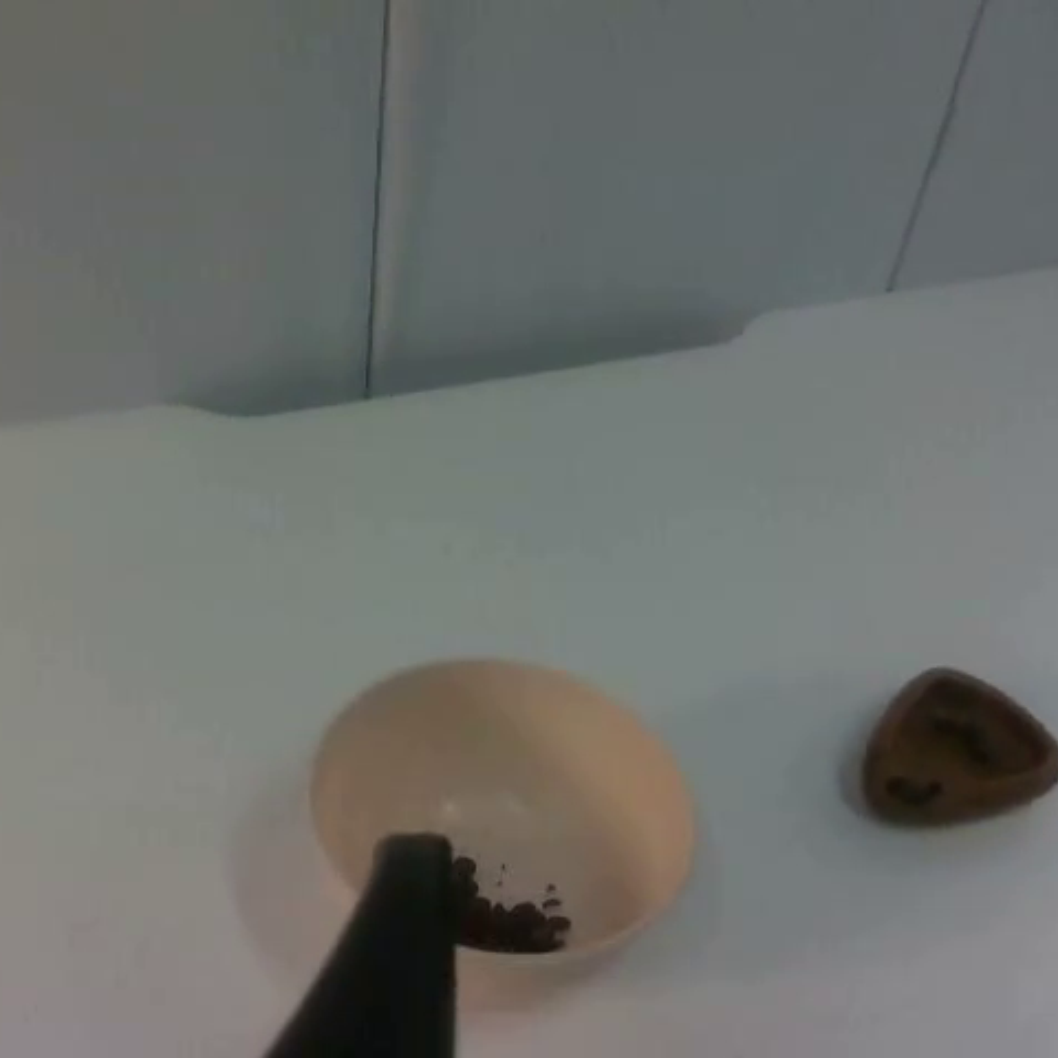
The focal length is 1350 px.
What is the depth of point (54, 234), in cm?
72.5
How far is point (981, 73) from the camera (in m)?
0.895
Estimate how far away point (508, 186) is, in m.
0.814
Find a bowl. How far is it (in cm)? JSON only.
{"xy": [510, 759], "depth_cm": 57.7}
